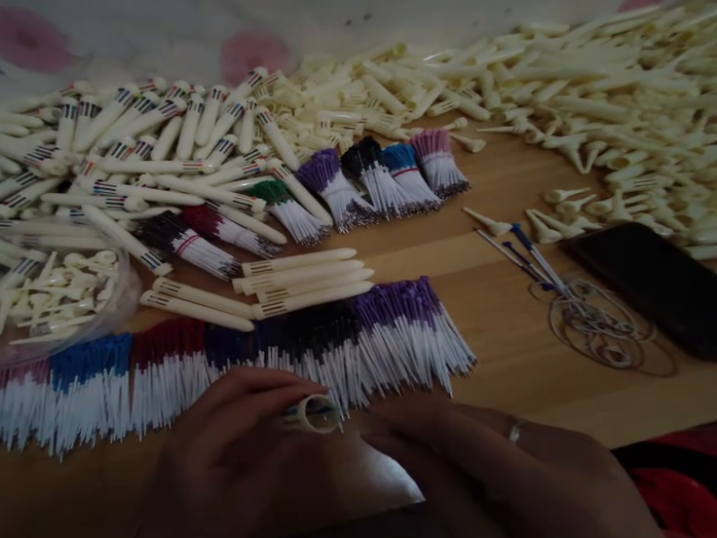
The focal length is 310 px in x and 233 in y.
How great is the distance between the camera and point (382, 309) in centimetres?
30.5

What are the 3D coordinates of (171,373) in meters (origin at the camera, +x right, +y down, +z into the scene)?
(-0.164, 0.125, 0.250)

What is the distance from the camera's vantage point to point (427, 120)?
18.33 inches

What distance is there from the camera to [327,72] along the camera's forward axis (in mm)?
379

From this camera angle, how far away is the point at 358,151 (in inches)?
12.91

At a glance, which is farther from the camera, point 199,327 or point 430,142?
point 430,142

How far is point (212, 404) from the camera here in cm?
16.5

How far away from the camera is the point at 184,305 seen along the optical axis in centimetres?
26.9

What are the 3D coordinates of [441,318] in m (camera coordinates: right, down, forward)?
(0.069, 0.058, 0.312)

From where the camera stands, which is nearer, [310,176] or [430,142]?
[310,176]

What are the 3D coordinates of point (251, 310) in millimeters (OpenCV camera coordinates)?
(-98, 53, 277)

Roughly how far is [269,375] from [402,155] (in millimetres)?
321

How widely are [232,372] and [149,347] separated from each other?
0.448ft

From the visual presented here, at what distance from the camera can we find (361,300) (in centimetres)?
30.6

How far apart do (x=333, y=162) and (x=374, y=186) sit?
0.06 metres

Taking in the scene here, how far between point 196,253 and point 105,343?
142 mm

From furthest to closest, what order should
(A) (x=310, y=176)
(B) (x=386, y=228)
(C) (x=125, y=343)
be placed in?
(B) (x=386, y=228) → (A) (x=310, y=176) → (C) (x=125, y=343)

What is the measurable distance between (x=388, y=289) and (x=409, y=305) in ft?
0.08

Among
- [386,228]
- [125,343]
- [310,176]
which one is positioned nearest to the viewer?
[125,343]

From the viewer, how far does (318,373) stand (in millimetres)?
272

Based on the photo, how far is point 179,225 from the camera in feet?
0.90

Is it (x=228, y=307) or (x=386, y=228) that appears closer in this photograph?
(x=228, y=307)

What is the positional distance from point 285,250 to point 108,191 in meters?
0.20
